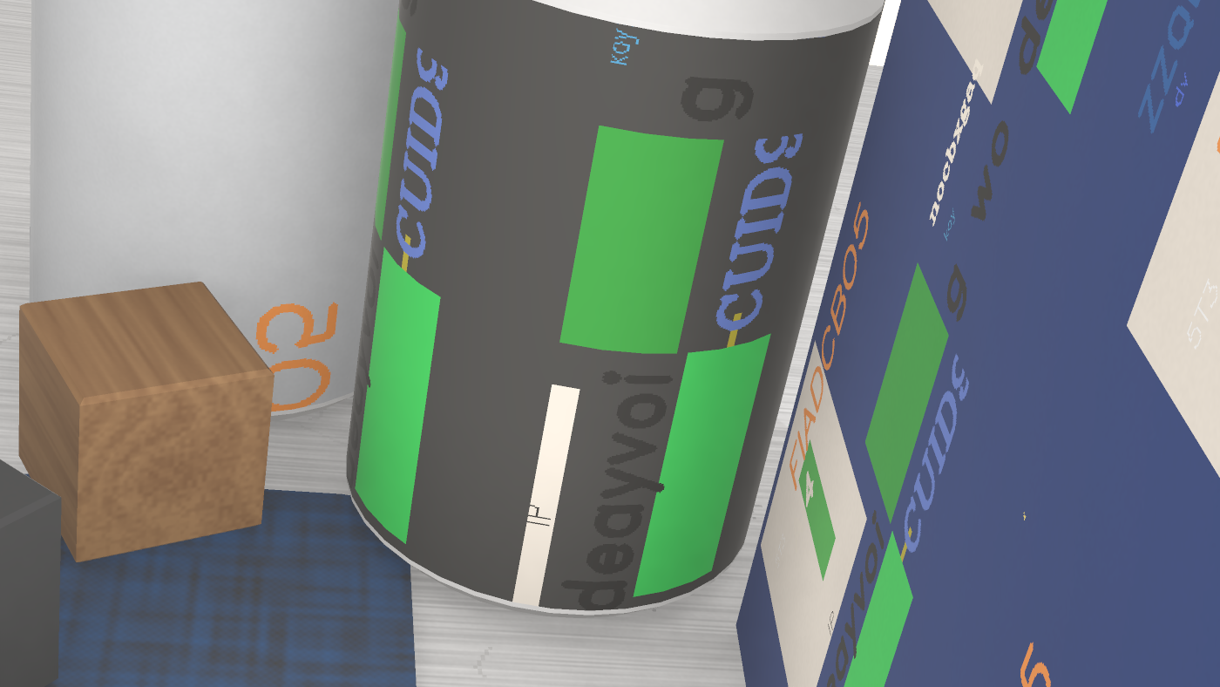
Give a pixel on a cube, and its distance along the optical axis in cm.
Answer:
[143, 417], 27.2 cm

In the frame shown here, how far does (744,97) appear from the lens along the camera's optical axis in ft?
0.794

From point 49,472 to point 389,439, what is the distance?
0.186 ft

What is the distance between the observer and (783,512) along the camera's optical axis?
27.3 centimetres

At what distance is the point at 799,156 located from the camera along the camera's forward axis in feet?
0.834

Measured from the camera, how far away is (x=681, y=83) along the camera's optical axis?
0.238 m

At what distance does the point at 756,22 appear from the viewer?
0.238 metres

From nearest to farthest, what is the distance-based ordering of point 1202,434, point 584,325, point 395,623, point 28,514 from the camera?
1. point 1202,434
2. point 28,514
3. point 584,325
4. point 395,623

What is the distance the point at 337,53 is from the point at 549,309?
0.217ft

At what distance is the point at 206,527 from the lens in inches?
11.42

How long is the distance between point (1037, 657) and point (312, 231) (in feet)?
0.580

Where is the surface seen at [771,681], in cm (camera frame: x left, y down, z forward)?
(-2.5, 5.2, 26.7)

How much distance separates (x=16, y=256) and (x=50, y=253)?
55 millimetres

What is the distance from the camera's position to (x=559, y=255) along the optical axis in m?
0.252

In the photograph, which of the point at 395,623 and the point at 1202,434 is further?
the point at 395,623

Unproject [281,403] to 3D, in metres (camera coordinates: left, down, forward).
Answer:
(0.061, 0.011, 0.322)

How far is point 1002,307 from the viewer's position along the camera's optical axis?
0.608ft

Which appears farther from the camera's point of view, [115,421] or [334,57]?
[334,57]
